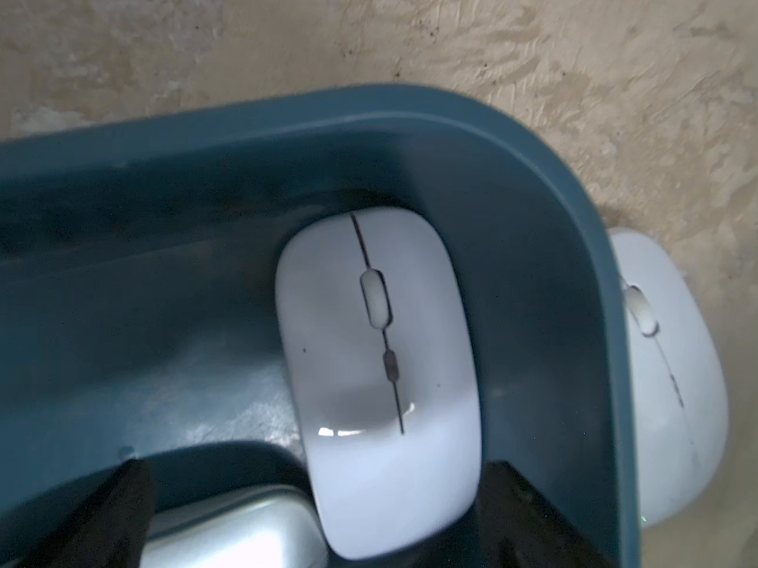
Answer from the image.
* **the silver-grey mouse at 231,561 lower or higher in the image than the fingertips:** lower
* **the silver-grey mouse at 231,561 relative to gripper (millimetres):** 26 left, 41 down, 4 forward
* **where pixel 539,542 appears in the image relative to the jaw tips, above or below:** below
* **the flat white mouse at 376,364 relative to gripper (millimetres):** 16 right, 12 up, 24 forward
